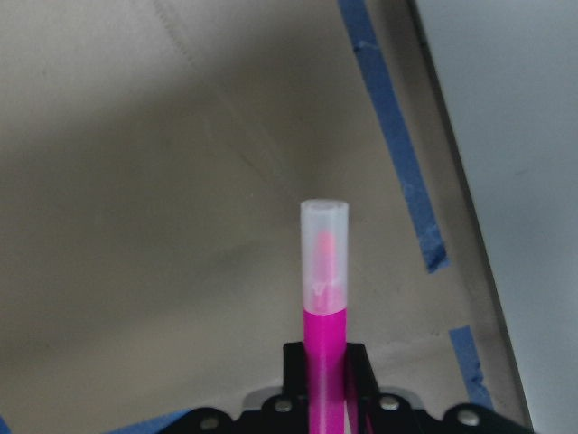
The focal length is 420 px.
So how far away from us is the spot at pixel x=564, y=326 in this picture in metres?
Approximately 0.183 m.
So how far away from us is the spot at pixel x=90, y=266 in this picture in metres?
Approximately 0.195 m.
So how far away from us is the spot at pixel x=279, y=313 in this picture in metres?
Approximately 0.198 m.
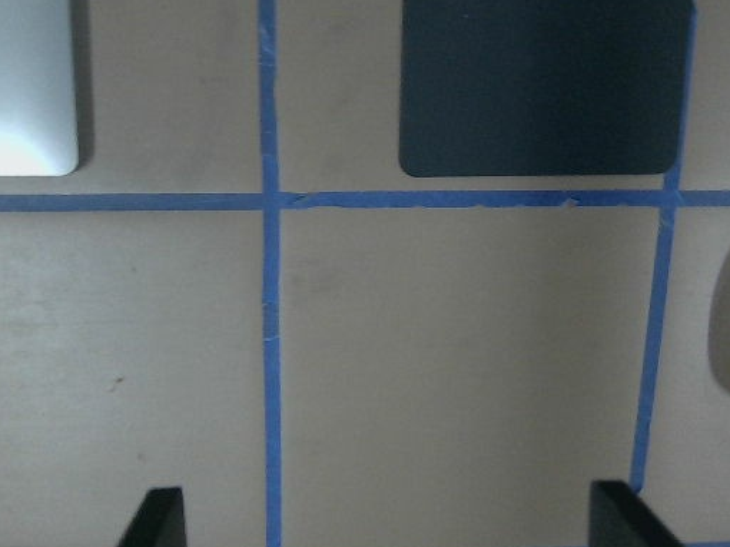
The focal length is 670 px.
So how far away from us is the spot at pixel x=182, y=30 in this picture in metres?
Approximately 0.359 m.
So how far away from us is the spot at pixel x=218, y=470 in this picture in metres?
Approximately 0.423 m.
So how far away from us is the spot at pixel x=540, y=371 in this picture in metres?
Approximately 0.424 m.
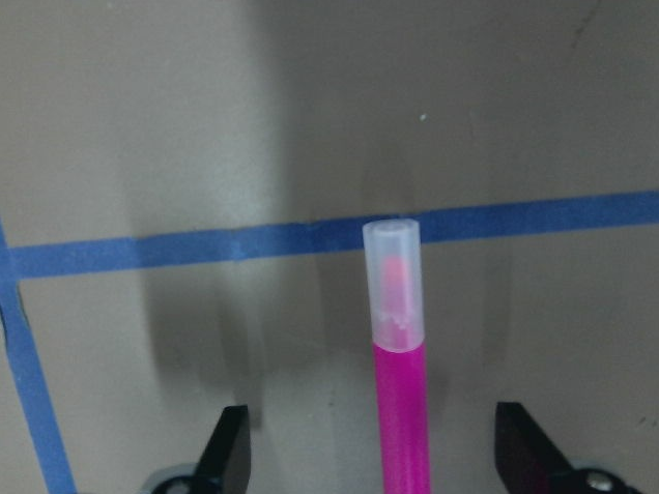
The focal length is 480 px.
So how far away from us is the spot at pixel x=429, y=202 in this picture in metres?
Approximately 0.141 m.
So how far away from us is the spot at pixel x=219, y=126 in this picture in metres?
Approximately 0.134 m.
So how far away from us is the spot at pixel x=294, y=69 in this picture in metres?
Approximately 0.131 m.
